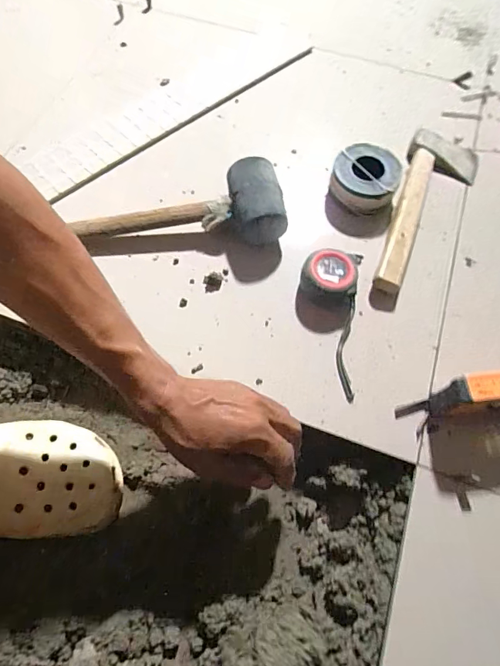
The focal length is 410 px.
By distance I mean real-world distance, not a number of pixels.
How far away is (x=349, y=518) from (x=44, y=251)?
0.37 metres

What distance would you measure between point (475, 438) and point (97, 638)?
39.8cm

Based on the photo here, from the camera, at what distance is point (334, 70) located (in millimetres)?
608

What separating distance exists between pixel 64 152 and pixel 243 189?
10.53 inches

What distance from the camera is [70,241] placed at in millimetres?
292

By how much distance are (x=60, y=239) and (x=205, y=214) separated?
22.3 cm

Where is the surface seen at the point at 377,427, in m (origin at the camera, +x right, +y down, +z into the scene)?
(0.126, 0.094, 0.408)

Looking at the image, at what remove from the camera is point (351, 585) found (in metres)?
0.39

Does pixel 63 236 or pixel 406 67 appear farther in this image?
pixel 406 67

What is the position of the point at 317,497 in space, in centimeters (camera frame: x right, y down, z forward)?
(7.0, 17.3, 43.1)

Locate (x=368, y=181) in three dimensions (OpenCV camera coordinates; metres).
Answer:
(0.143, -0.183, 0.495)

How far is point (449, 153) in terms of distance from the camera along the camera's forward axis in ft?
1.79

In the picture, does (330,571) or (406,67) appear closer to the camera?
(330,571)

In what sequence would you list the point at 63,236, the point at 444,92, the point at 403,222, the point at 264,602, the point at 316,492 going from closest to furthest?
the point at 63,236 → the point at 264,602 → the point at 316,492 → the point at 403,222 → the point at 444,92

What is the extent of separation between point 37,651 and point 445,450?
42.4 centimetres

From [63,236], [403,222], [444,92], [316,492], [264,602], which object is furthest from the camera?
[444,92]

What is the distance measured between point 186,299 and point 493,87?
0.58 m

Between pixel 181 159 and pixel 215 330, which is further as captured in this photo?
pixel 181 159

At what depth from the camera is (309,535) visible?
41.9 cm

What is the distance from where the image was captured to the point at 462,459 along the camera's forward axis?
1.287 feet

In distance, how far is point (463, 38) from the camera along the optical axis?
67.1 cm

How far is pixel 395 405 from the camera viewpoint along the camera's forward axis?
0.42m

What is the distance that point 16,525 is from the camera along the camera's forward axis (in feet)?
1.25
